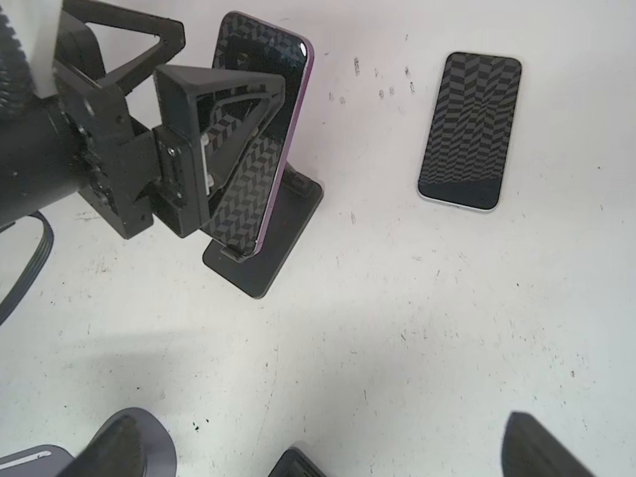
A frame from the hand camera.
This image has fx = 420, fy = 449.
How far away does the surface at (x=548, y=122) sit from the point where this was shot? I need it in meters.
0.394 m

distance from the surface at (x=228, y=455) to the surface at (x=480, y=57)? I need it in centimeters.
41.1 cm

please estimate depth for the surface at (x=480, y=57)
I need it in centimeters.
41.3 cm

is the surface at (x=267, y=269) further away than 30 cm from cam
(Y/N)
Y

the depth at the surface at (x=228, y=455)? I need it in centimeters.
35.1 cm

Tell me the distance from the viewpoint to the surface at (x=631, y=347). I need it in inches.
13.3 in

